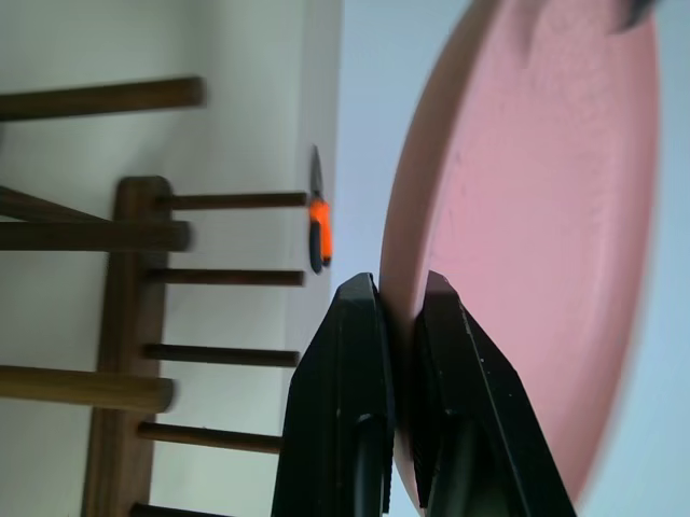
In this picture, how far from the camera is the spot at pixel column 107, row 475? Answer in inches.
7.4 inches from the camera.
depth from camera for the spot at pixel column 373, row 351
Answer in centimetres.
Roughly 6.7 centimetres.
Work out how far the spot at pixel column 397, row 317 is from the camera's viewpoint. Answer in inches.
Looks like 3.0 inches.
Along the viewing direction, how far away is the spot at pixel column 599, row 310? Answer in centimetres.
The spot at pixel column 599, row 310 sits about 21.6 centimetres away.
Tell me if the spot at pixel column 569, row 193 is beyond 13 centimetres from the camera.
Yes
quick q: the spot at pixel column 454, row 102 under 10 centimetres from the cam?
Yes
